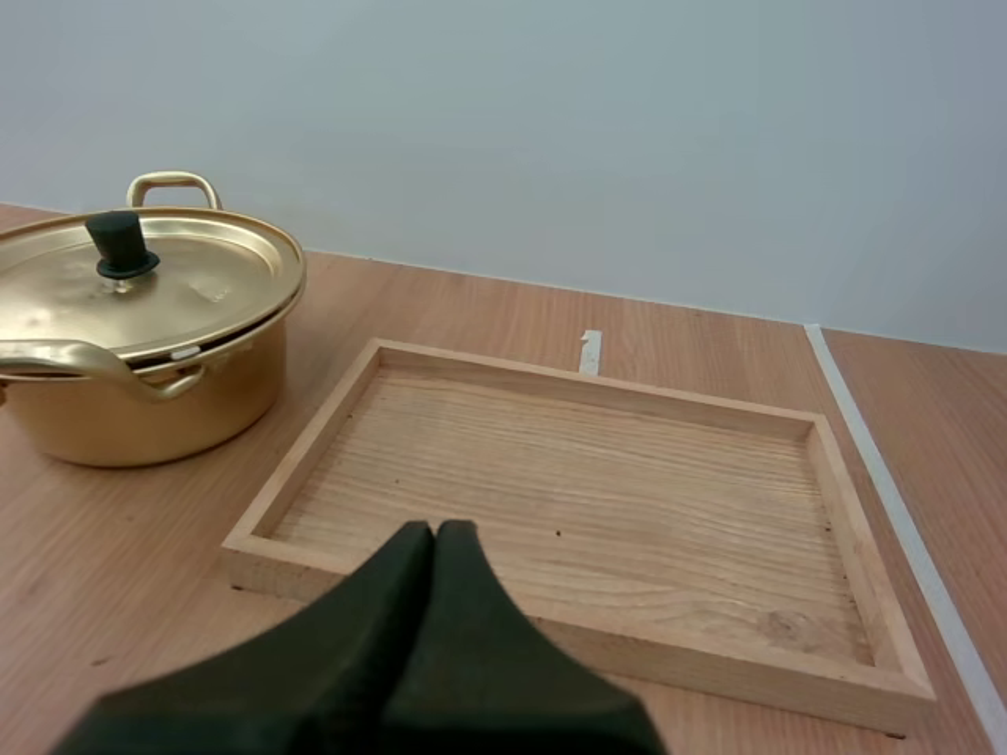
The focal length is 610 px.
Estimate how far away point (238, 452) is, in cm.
31.0
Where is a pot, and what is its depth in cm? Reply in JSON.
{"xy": [145, 313], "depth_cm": 27.3}
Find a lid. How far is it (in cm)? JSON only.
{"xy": [145, 282], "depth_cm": 29.1}
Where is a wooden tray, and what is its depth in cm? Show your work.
Location: (677, 534)
Endpoints: (290, 452), (887, 581)
Apparent size = √((887 - 290)² + (581 - 452)²) = 611 px
Real size ≈ 26.0 cm
Depth = focal length × real size / apparent size = 610 × 26.0 / 611 = 26.0 cm
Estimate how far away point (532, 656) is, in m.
0.066
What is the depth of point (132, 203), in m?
0.369
